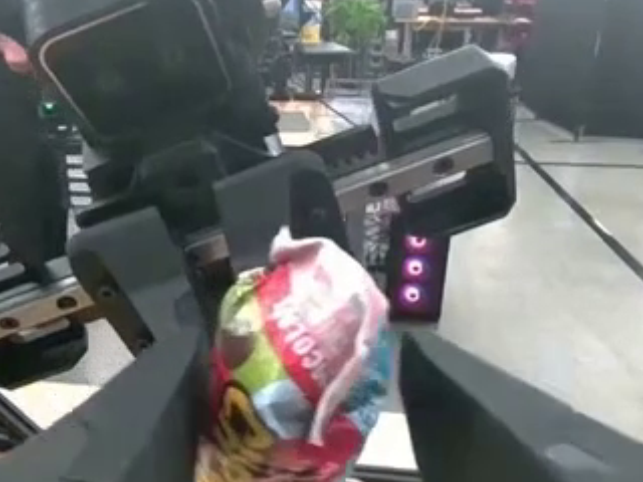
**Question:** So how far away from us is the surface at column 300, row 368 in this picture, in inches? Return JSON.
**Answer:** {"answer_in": 3.9}

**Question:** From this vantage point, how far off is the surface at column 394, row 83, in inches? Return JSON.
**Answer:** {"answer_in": 8.0}

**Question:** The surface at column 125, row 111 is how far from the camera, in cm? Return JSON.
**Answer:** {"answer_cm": 17.4}

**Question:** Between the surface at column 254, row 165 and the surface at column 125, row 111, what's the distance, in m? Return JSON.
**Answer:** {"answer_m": 0.040}

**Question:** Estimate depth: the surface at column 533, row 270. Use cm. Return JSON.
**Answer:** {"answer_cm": 337.7}

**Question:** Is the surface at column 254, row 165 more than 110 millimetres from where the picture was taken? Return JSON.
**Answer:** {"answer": true}

